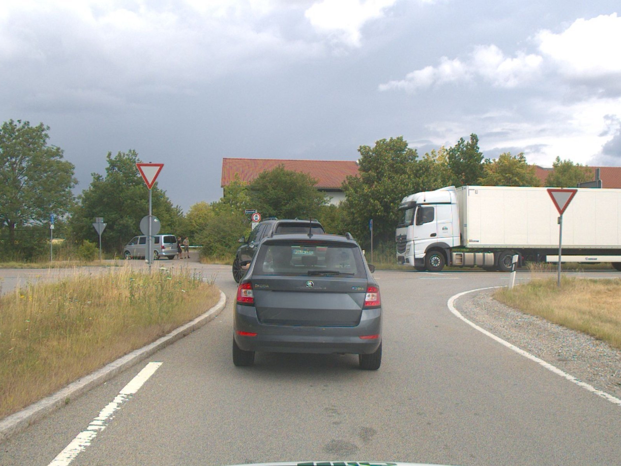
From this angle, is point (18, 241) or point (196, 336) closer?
point (196, 336)

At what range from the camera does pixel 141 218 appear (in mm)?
58288

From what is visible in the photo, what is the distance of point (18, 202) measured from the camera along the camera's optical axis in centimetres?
3857

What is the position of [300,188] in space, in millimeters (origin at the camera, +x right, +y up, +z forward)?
(-752, 3270, 47774)

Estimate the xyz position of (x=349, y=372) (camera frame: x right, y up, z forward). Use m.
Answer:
(0.41, -1.39, 6.54)

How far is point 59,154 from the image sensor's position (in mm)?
40392

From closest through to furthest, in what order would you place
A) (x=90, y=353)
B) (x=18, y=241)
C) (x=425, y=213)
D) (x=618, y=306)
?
(x=90, y=353) < (x=618, y=306) < (x=425, y=213) < (x=18, y=241)

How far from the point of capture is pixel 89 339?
7516 mm

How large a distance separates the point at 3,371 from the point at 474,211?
27.0 meters

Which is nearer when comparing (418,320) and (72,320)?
(72,320)

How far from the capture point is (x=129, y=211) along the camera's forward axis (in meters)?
56.7

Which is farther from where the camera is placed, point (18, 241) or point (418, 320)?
point (18, 241)

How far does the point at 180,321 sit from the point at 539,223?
2539 cm

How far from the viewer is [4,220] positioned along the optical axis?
39.3m

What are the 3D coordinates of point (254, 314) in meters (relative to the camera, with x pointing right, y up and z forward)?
(-0.56, -0.77, 6.21)

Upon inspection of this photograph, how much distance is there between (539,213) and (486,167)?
14.0 m

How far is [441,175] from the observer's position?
49.3m

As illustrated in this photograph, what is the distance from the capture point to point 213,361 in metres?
7.00

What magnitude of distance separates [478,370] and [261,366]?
2.63m

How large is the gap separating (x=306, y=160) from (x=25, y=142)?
36.3m

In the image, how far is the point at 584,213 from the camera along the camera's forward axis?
31106 millimetres

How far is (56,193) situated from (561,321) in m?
35.5

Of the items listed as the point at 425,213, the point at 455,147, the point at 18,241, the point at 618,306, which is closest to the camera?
the point at 618,306
